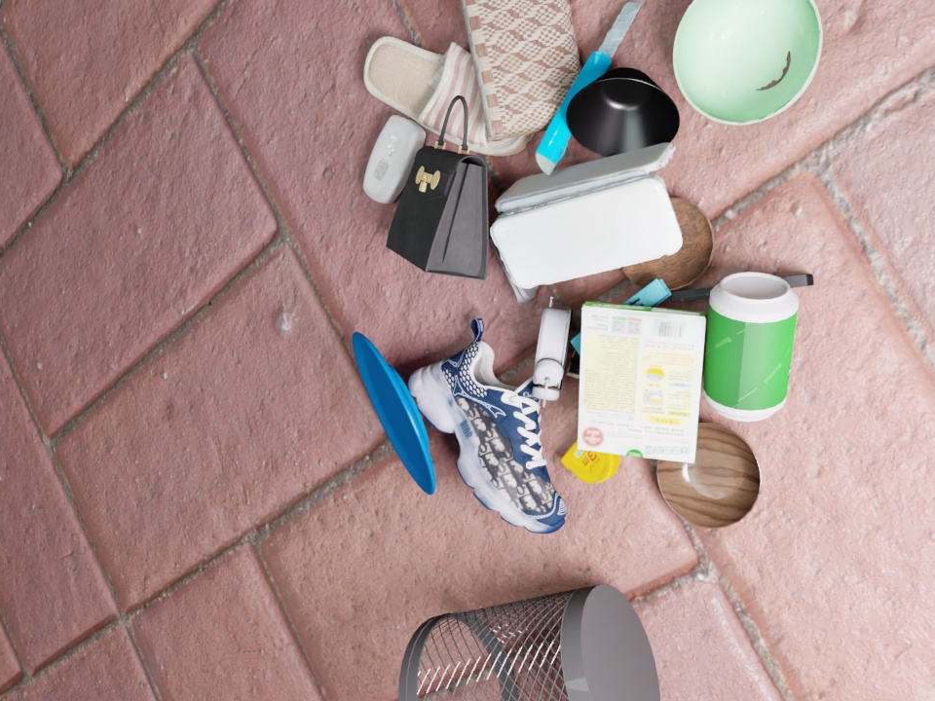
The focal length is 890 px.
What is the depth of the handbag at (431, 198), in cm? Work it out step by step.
Edges: (455, 96), (438, 274)
Real size parallel to the image plane ~ 21.0 cm
Size in pixels = sqrt((455 - 438)**2 + (274 - 96)**2) = 179 px
Distance from the camera = focal length * real size / size in pixels = 890 * 21.0 / 179 = 104.4 cm
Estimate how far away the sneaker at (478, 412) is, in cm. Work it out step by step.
Edges: (449, 357), (558, 530)
Real size parallel to the image plane ~ 24.8 cm
Size in pixels = sqrt((558 - 449)**2 + (530 - 357)**2) = 204 px
Distance from the camera = focal length * real size / size in pixels = 890 * 24.8 / 204 = 108.2 cm
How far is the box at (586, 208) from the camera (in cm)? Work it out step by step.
Edges: (492, 242), (670, 198)
Real size parallel to the image plane ~ 20.6 cm
Size in pixels = sqrt((670 - 492)**2 + (242 - 198)**2) = 183 px
Distance from the camera = focal length * real size / size in pixels = 890 * 20.6 / 183 = 100.2 cm
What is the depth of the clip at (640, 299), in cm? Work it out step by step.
Edges: (572, 347), (667, 285)
Real size parallel to the image plane ~ 12.9 cm
Size in pixels = sqrt((667 - 572)**2 + (347 - 285)**2) = 113 px
Distance from the camera = focal length * real size / size in pixels = 890 * 12.9 / 113 = 101.6 cm
